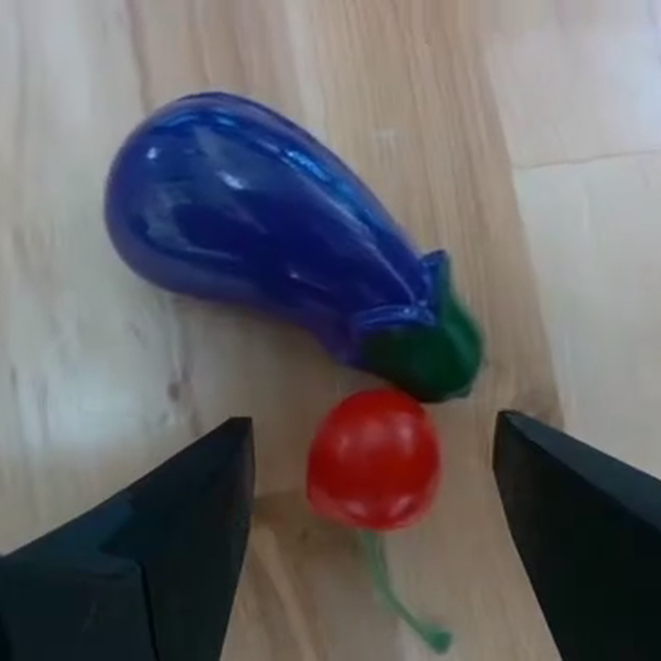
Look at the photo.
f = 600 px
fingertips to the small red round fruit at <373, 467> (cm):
0.9
